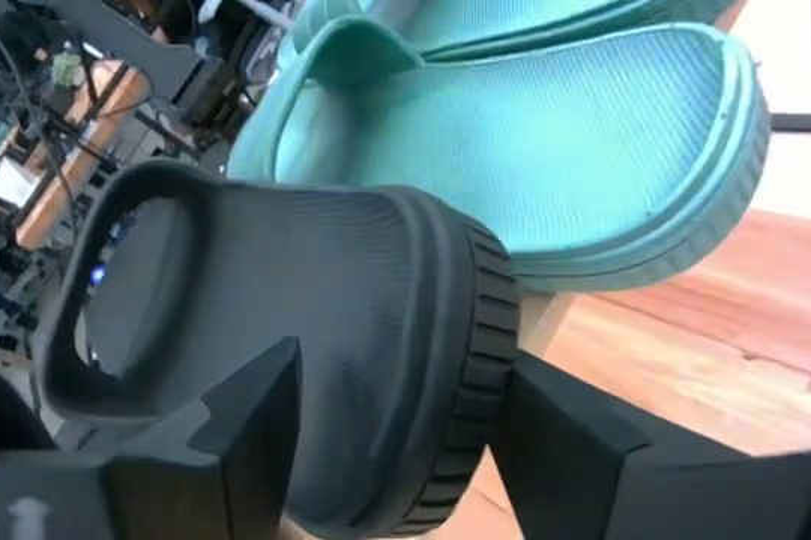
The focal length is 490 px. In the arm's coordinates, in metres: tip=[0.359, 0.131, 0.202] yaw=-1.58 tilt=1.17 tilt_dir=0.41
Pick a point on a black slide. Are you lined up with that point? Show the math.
Black slide: pixel (361, 270)
Where the gripper would land if lowered vertically: (390, 360)
Error right in the picture ≈ 0.000 m
Error up in the picture ≈ 0.021 m
Picture right, in the arm's axes = (cos(yaw), sin(yaw)) = (cos(-1.58), sin(-1.58)) = (-0.009, -1.000)
Picture up, in the arm's axes = (-sin(yaw), cos(yaw)) = (1.000, -0.009)
Move = error right × picture right + error up × picture up = 0.000 × (-0.009, -1.000) + 0.021 × (1.000, -0.009) = (0.021, 0.000) m
New position = tip + move = (0.359, 0.131) + (0.021, 0.000) = (0.380, 0.131) m
Length of the move = √(0.021² + 0.000²) = 0.021 m
Lined up (within 0.02 m)? 0.021 ≥ 0.02, so no
